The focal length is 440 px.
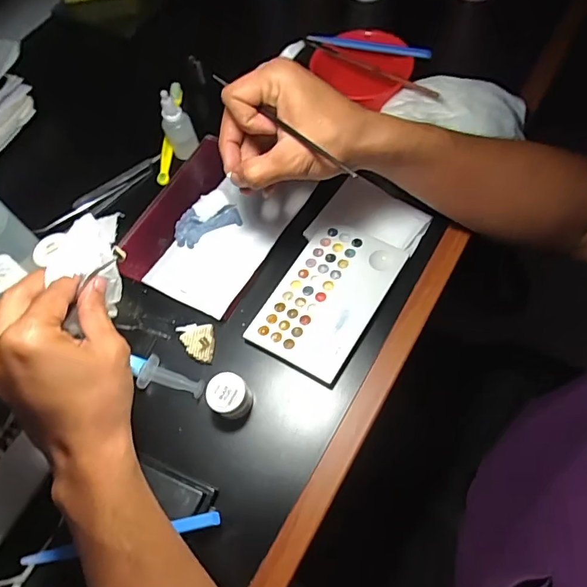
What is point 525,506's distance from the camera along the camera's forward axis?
0.35 meters

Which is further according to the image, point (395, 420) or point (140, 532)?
point (395, 420)

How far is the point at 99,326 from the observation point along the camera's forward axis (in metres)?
0.31

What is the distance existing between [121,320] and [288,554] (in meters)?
0.26

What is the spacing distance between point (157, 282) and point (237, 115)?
17.5 cm

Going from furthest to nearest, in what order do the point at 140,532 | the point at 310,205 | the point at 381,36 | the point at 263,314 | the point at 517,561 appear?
the point at 381,36 > the point at 310,205 > the point at 263,314 > the point at 517,561 > the point at 140,532

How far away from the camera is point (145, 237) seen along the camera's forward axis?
466mm

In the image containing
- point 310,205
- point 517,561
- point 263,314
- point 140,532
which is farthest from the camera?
point 310,205

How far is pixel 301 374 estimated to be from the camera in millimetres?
382

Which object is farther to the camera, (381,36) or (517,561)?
(381,36)

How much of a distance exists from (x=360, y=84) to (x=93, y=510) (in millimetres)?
524

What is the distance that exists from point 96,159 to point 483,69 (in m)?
0.70

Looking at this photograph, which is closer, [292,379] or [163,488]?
[163,488]

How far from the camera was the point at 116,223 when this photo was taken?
1.614 feet

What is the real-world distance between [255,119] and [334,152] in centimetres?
6.6

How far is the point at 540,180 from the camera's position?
0.37m

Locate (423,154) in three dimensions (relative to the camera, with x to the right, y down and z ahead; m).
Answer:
(0.103, -0.108, 0.360)

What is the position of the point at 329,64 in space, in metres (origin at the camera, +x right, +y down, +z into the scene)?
(0.043, -0.262, 0.543)

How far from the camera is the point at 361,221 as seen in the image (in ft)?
1.47

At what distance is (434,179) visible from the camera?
0.37 m

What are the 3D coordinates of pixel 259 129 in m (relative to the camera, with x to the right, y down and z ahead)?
(-0.026, -0.127, 0.363)

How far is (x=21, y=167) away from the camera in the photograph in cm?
78.4

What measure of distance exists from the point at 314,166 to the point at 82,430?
246 mm
